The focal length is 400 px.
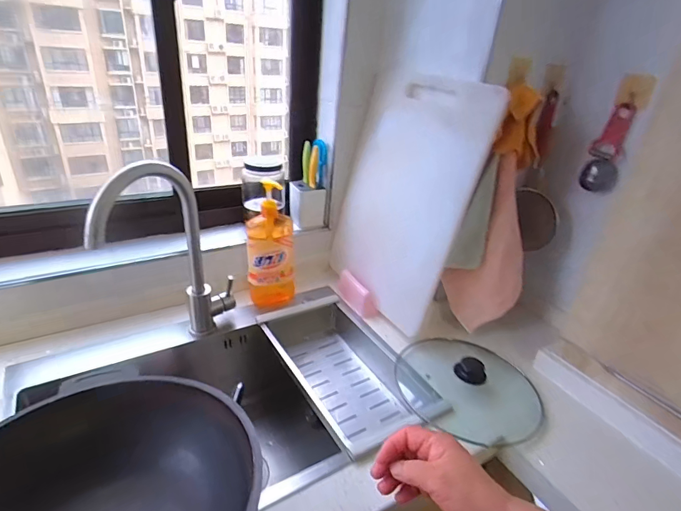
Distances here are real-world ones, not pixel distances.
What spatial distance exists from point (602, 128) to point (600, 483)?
617mm

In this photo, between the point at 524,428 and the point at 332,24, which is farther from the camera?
the point at 332,24

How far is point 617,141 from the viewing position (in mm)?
732

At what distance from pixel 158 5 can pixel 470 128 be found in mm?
612

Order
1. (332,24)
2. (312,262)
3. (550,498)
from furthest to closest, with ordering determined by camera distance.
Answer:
(312,262) → (332,24) → (550,498)

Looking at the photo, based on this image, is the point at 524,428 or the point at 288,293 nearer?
the point at 524,428

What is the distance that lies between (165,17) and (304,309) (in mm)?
632

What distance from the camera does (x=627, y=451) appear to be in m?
0.653

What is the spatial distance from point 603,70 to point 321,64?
0.568 meters

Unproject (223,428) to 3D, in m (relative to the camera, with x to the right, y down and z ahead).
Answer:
(-0.148, 0.219, 0.508)

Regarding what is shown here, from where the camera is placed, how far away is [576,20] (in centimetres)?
82.1

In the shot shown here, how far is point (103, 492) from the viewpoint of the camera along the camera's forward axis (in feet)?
1.628

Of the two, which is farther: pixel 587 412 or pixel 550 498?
pixel 587 412

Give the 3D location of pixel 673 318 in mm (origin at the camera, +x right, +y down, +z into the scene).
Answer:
(489, 92, 591)

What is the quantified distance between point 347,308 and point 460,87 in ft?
1.673

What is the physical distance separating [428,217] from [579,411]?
1.444ft

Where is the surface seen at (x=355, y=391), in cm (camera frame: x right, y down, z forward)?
(3.0, 26.4, 77.9)

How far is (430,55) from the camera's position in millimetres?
850

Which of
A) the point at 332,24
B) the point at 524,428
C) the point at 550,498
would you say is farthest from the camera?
the point at 332,24

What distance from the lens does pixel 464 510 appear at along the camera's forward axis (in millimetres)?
342

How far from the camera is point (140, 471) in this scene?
1.702 ft

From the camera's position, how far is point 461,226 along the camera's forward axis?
761 mm

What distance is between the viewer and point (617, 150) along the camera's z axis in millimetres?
738
